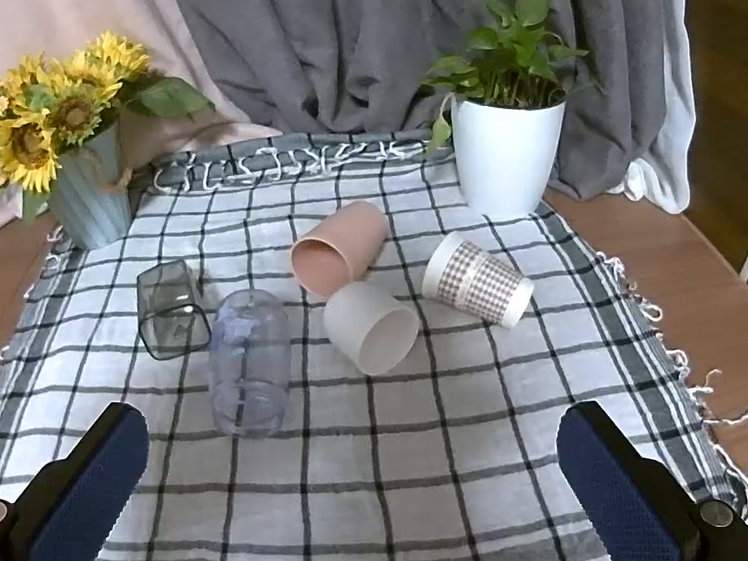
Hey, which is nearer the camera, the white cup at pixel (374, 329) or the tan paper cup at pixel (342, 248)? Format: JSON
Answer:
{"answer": "white cup"}
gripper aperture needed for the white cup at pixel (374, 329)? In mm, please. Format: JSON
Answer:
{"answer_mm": 83}
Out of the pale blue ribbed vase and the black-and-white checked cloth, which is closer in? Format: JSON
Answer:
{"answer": "black-and-white checked cloth"}
